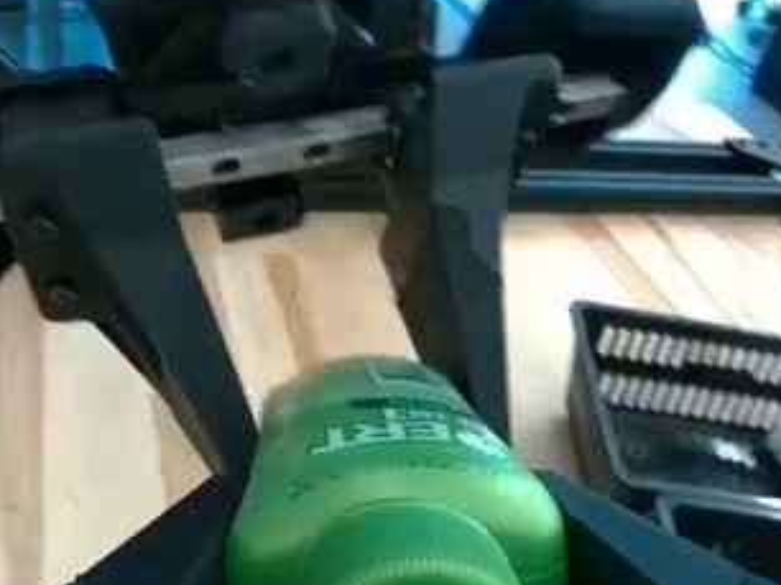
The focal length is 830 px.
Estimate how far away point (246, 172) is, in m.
0.174
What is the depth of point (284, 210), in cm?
19.3
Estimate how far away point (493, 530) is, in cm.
8.2
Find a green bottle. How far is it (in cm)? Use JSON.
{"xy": [394, 540], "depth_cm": 7.4}
